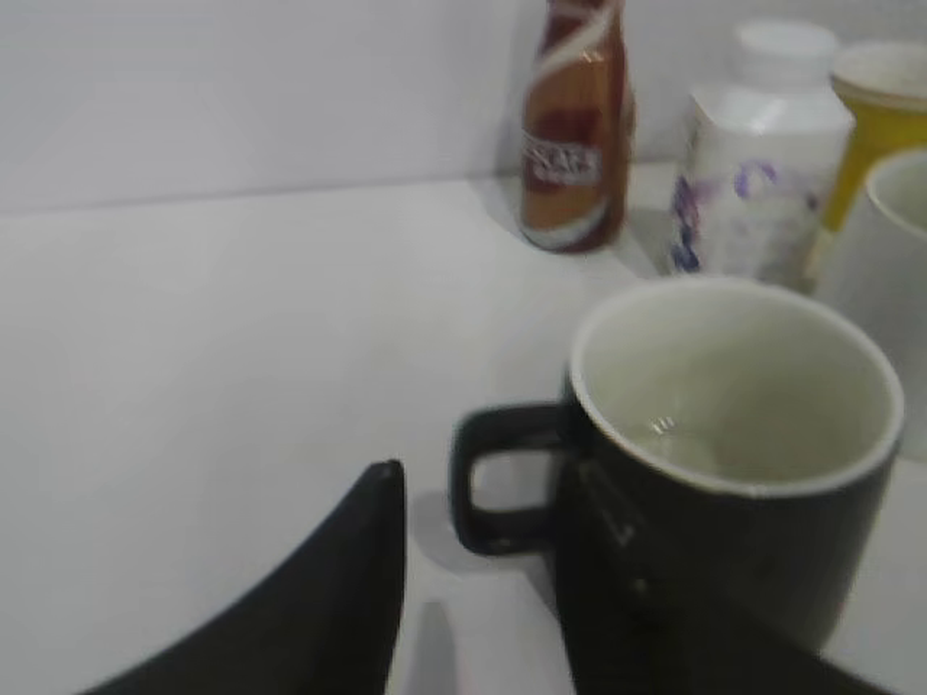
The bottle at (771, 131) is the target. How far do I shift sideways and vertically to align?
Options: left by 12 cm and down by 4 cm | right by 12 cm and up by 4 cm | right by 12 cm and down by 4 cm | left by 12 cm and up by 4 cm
right by 12 cm and up by 4 cm
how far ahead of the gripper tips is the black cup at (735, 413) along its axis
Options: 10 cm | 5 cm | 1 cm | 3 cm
10 cm
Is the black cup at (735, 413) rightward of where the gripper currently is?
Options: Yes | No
Yes
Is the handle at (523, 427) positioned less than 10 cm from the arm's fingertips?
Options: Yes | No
Yes
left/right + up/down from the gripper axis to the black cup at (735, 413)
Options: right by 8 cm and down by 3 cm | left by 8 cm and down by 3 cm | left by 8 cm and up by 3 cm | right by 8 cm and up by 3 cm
right by 8 cm and down by 3 cm
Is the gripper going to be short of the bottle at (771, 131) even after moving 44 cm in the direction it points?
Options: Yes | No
No
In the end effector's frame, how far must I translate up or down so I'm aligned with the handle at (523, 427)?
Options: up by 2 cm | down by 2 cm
down by 2 cm
